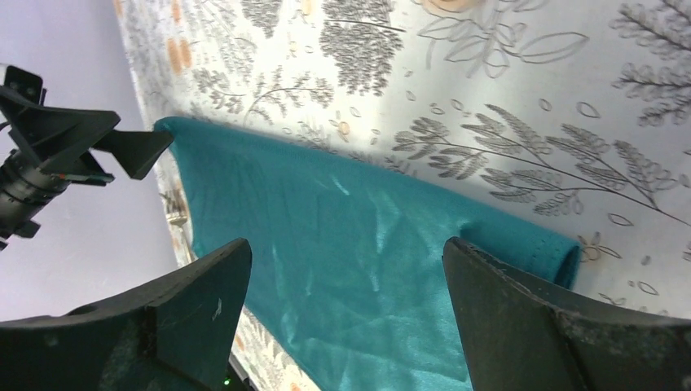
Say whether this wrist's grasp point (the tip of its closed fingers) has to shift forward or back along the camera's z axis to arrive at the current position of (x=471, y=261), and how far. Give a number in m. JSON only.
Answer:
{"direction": "back", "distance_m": 0.035}

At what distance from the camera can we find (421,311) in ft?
0.65

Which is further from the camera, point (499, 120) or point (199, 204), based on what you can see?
point (199, 204)

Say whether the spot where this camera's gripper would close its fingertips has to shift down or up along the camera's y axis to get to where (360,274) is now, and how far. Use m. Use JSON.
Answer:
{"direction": "down", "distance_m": 0.031}

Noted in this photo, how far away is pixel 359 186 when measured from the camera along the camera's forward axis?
0.663 ft

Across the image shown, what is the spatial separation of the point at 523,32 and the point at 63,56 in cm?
68.7

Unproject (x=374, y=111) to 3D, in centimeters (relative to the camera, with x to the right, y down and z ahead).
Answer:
(1.3, -4.6, 18.2)

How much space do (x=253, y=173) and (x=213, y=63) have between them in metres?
0.10

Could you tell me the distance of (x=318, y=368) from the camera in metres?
0.33

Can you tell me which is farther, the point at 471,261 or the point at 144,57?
the point at 144,57

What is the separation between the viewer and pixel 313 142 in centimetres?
23.2

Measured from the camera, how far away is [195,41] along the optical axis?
333mm

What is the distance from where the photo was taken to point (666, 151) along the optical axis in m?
0.10

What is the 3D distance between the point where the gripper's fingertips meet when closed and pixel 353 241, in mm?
78

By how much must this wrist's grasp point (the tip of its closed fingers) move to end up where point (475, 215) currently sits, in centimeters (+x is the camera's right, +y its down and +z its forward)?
(5.4, -1.2, 0.0)

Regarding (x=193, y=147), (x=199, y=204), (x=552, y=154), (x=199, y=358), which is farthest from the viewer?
(x=199, y=204)

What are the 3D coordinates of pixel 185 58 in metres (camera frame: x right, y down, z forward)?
(-0.171, -0.148, 0.366)

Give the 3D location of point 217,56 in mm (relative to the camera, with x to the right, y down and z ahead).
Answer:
(-114, -124, 304)

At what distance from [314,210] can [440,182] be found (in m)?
0.11

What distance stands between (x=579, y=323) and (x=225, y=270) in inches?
3.86

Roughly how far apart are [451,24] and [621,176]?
81 mm

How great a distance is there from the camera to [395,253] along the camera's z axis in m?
0.20

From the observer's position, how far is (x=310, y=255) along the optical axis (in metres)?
0.28

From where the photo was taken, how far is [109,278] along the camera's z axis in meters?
0.71

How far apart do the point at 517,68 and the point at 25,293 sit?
2.760 ft

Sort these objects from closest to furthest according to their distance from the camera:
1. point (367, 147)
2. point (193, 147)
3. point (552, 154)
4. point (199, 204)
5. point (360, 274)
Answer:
1. point (552, 154)
2. point (367, 147)
3. point (360, 274)
4. point (193, 147)
5. point (199, 204)
